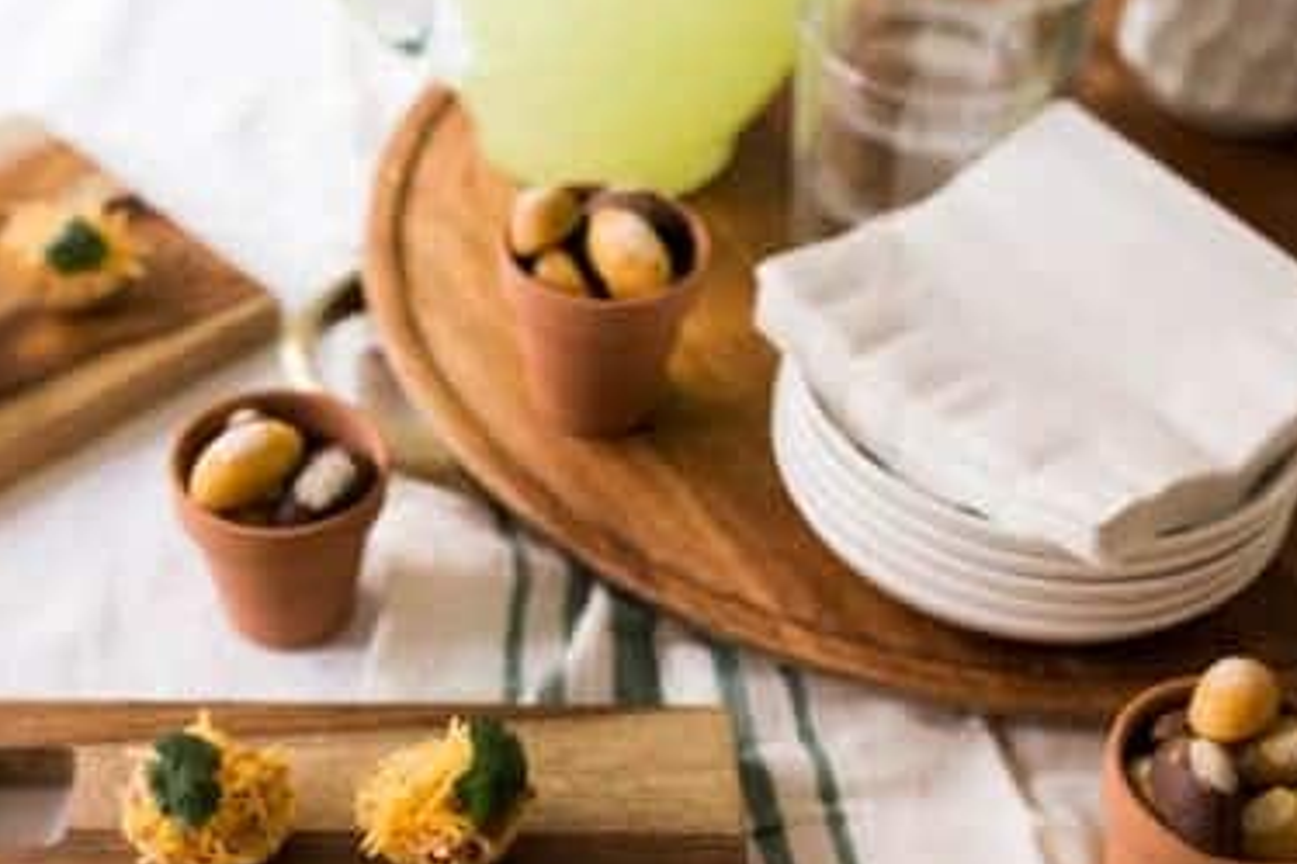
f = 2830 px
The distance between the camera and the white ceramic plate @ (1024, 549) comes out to 715 mm.
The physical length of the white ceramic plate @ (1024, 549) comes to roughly 125 mm.
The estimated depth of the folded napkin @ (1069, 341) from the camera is 732 mm.
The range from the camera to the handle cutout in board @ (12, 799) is 735 mm.
